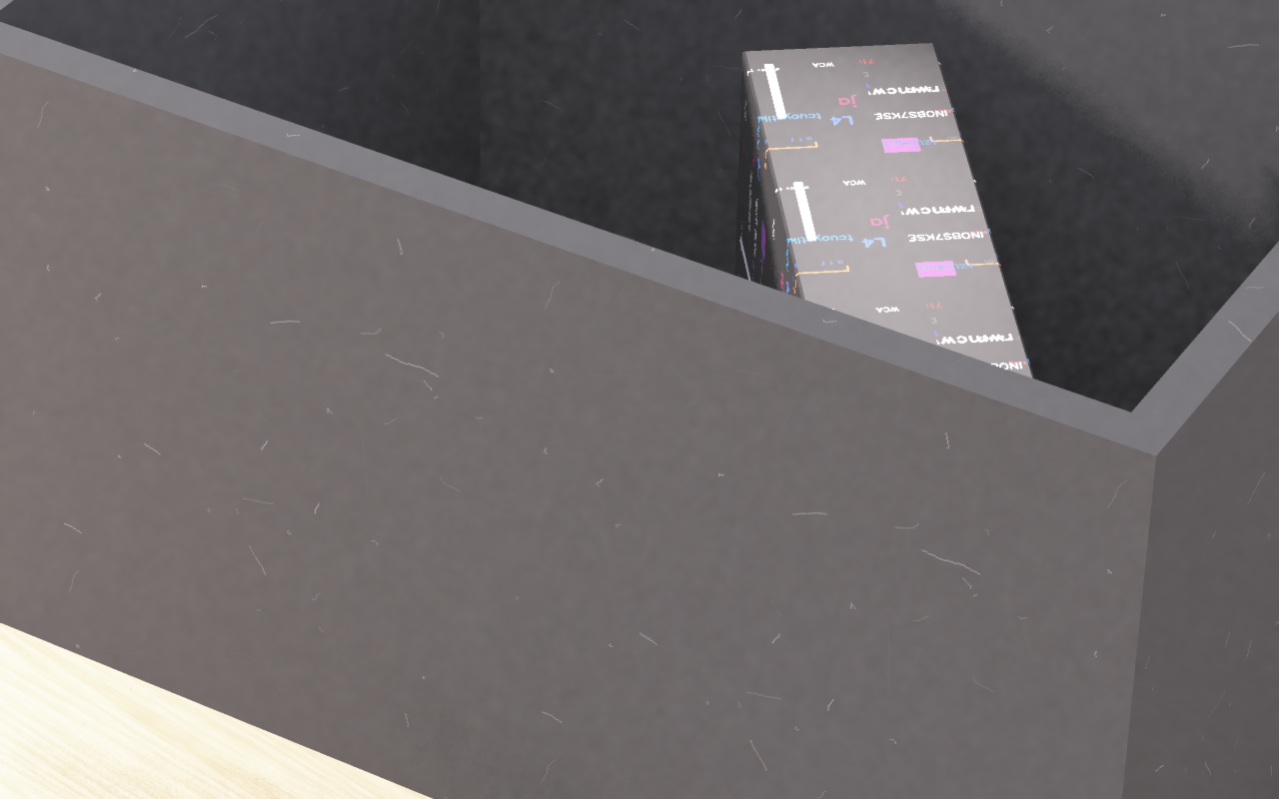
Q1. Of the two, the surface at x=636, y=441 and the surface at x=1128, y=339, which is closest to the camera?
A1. The surface at x=636, y=441

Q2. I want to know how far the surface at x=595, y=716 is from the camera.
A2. About 1.43 m

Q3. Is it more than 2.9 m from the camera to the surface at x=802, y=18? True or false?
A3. False

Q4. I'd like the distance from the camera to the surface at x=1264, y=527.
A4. About 1.37 m

